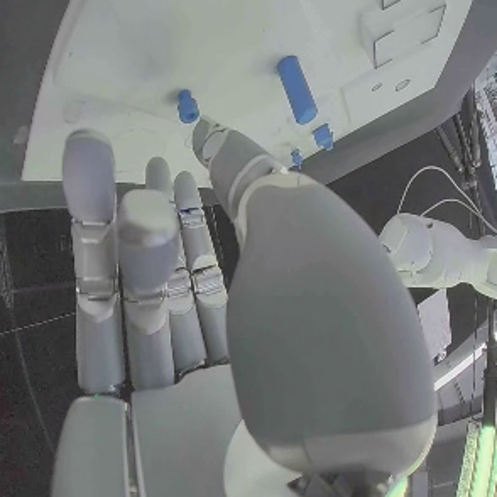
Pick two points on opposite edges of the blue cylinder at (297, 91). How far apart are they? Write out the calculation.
True span ≈ 4.1 cm
Edges: (285, 58), (309, 122)
Span in the image = √((309 - 285)² + (122 - 58)²) = 68 px
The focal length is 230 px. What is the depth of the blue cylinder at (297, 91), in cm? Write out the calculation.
Distance = focal length · true span / span in the image = 230 · 4.1 / 68 = 13.9 cm
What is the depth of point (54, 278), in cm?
52.9
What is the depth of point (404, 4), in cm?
10.5
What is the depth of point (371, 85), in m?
0.221
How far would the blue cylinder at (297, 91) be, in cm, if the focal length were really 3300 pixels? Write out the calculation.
Distance = focal length · true span / span in the image = 3300 · 4.1 / 68 = 199.0 cm
